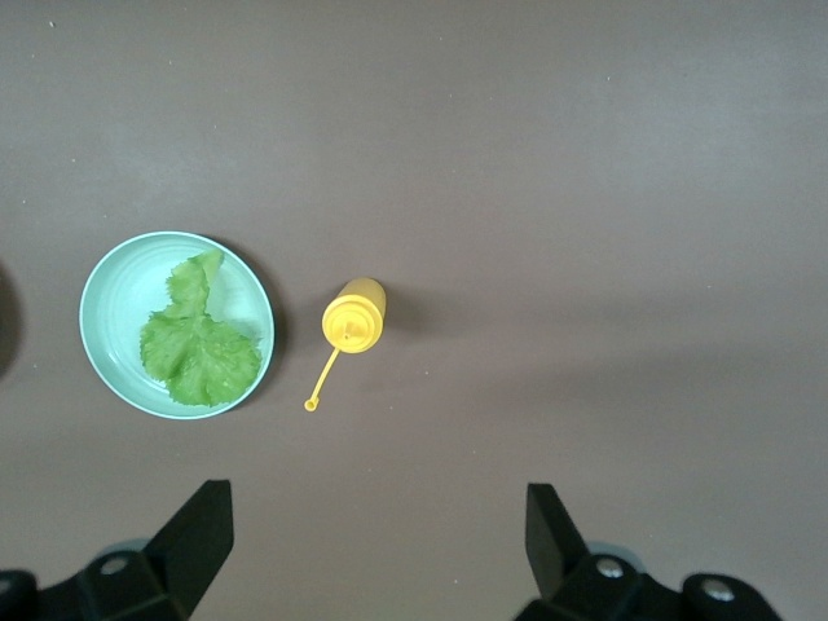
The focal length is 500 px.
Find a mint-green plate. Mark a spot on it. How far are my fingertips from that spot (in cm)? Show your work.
Where the fingertips would meet: pixel (384, 494), depth ~ 16.4 cm
Mint-green plate: pixel (124, 287), depth ~ 52.1 cm
Ahead = object depth - fingertip depth = 52.1 - 16.4 = 35.7 cm
Right of the fingertips ~ -29.6 cm
Down from the fingertips ~ -8.5 cm
Total distance = sqrt(ahead**2 + right**2 + down**2) = sqrt(35.7**2 + (-29.6)**2 + (-8.5)**2) = 47.1 cm
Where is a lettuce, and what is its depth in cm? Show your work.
Pixel: (205, 361)
Edge pixels: (170, 276), (218, 403)
Span in pixels = sqrt((218 - 170)**2 + (403 - 276)**2) = 136 px
Actual span ~ 14.3 cm
Distance = focal length * actual span / span in pixels = 500 * 14.3 / 136 = 52.6 cm
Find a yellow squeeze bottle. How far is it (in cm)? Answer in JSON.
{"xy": [352, 320], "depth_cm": 38.9}
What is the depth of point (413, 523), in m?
0.588
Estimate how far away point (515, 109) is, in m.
0.501
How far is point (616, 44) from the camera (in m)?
0.491
